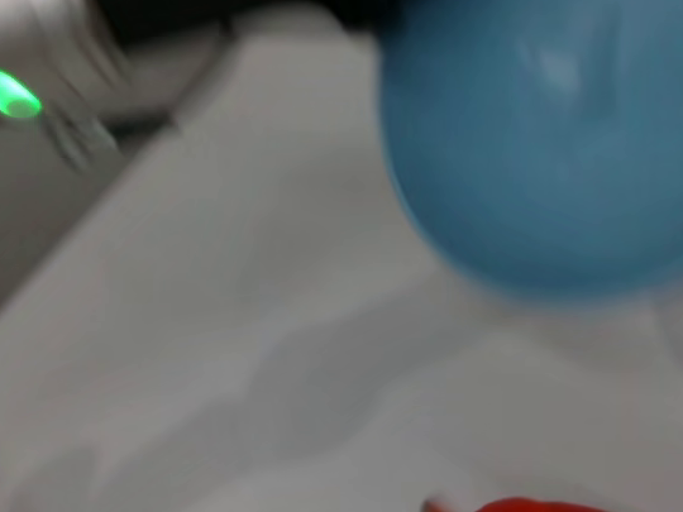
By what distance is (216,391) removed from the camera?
0.425m

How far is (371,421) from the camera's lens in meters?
0.356

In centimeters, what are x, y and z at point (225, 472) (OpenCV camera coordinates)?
(-5.8, 10.9, 38.6)

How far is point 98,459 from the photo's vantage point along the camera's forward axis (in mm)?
444

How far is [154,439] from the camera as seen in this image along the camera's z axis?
0.429 meters

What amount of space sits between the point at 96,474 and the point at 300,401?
0.138m

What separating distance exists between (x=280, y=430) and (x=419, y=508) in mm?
93

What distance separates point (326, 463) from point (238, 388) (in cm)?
8.2

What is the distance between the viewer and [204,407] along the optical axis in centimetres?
42.2

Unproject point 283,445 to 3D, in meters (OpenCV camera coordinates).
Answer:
(-0.028, 0.093, 0.375)

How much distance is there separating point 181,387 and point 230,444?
6.4cm

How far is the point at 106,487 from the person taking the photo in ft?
1.397

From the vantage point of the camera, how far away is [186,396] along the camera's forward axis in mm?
436

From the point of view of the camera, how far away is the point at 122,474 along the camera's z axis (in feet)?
1.397

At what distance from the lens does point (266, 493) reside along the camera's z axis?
1.193ft

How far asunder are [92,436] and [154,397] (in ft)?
0.155

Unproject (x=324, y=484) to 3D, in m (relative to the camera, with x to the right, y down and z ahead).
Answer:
(-0.008, 0.104, 0.349)
